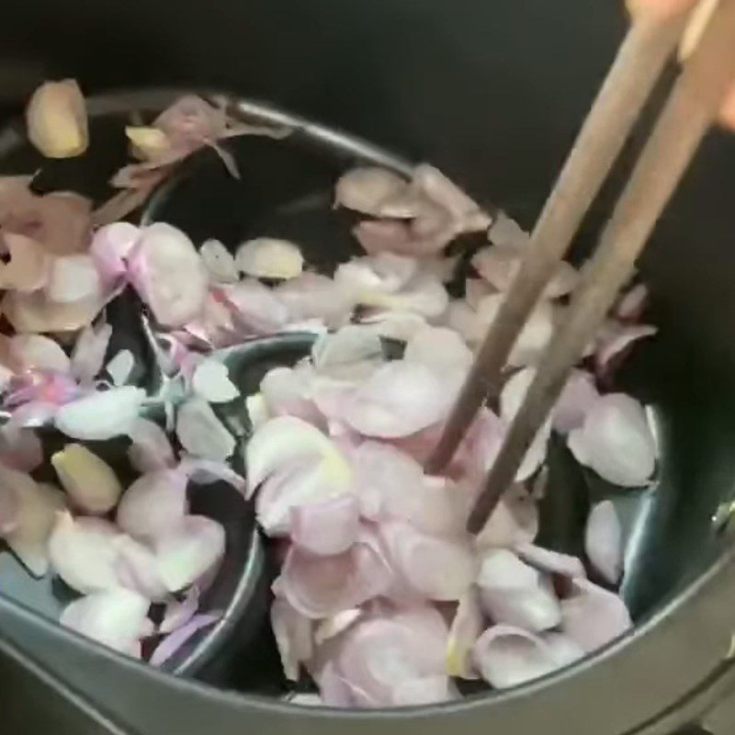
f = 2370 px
From the lens, the wooden chopstick at pixel 566,211 is about 23.4 in away.
For the wooden chopstick at pixel 566,211, the width is 0.4 in.
